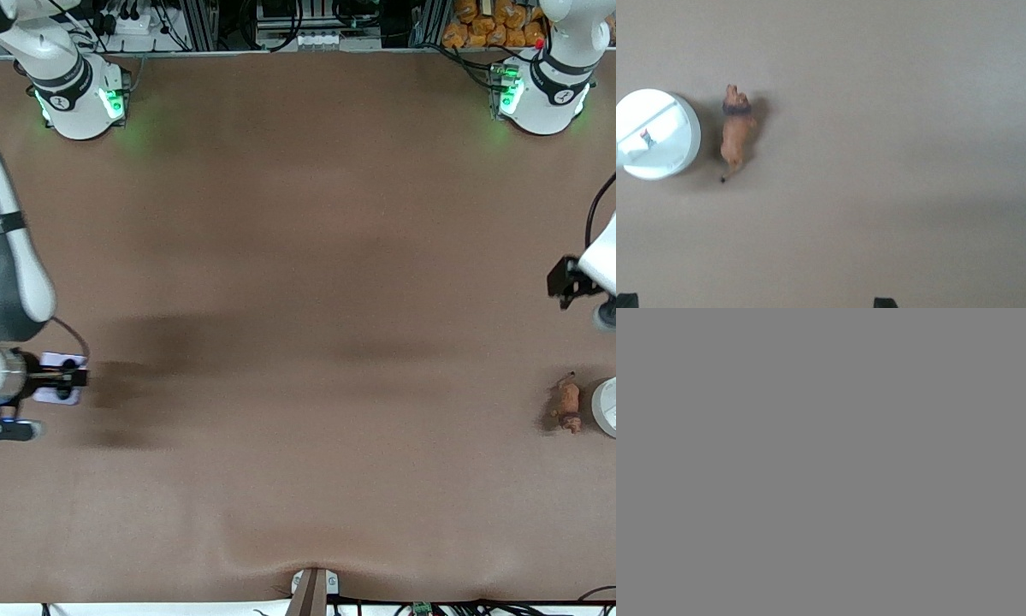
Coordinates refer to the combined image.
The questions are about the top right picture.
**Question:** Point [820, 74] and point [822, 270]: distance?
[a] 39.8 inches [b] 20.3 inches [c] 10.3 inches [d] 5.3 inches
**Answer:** c

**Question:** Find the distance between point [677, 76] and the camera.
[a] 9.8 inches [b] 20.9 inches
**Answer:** b

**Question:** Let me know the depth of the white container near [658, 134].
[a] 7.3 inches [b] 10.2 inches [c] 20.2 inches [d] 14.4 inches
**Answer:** c

